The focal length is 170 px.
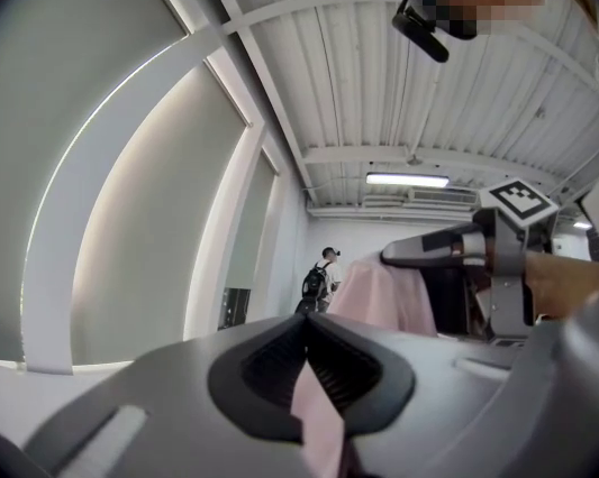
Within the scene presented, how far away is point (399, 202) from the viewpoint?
8.756 ft

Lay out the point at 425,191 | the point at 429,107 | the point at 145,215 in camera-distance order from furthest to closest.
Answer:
1. the point at 425,191
2. the point at 429,107
3. the point at 145,215

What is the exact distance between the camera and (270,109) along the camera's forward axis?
58.75 inches

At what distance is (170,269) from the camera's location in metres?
0.90

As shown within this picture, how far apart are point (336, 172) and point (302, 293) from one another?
1.86m

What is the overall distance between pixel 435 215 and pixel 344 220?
167.7 cm

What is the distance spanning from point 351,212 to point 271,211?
1522mm

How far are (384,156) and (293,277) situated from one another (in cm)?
211.9

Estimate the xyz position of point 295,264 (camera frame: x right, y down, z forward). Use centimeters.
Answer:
(-7.1, 39.9, 263.8)

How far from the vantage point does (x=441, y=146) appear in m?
1.59

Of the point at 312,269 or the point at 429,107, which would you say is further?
the point at 312,269

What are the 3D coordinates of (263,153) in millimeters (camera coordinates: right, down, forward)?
(-424, -1005, 1822)

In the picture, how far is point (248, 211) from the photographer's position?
171.3 cm

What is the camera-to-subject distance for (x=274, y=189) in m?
2.16

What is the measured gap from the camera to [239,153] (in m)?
1.36

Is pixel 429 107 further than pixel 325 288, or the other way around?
pixel 325 288

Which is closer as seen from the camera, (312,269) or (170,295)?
(170,295)

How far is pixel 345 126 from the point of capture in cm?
169.2

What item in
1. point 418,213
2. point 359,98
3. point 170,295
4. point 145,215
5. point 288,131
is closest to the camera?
point 145,215

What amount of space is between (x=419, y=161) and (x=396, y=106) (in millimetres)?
631

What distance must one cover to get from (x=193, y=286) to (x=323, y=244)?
2502 millimetres

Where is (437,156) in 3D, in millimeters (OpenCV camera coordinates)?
(1695, -1006, 1591)

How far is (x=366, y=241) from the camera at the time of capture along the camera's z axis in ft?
9.94
